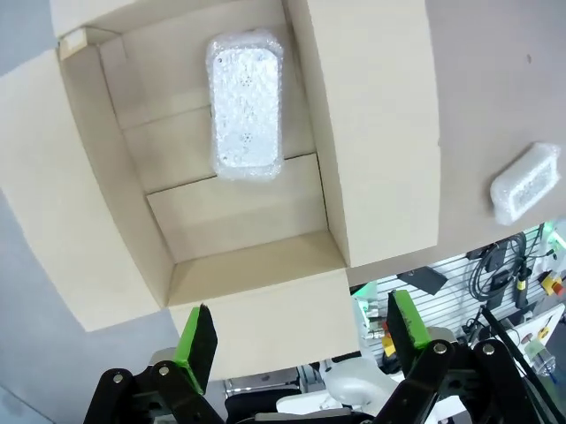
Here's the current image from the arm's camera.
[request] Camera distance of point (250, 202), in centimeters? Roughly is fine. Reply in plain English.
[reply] Seen from the camera, point (250, 202) lies at a depth of 45 centimeters.
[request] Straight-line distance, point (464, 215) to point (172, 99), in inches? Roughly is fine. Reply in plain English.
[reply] The 3D distance between point (464, 215) and point (172, 99) comes to 20 inches.
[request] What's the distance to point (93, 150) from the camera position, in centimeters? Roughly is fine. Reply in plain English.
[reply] The camera is separated from point (93, 150) by 30 centimeters.
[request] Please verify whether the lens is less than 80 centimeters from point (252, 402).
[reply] no
